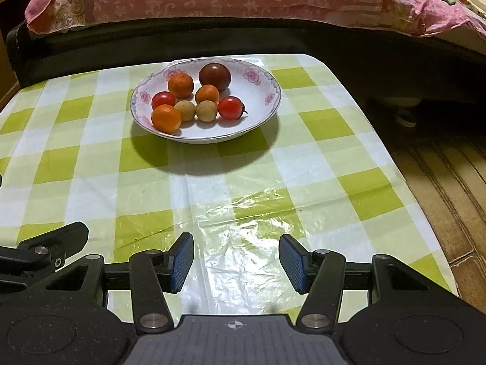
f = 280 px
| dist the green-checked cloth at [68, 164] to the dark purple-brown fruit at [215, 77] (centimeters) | 20.7 |
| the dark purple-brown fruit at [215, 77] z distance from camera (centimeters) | 33.3 |
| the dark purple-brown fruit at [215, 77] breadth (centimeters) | 4.2 |
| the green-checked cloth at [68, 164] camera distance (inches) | 10.7 |
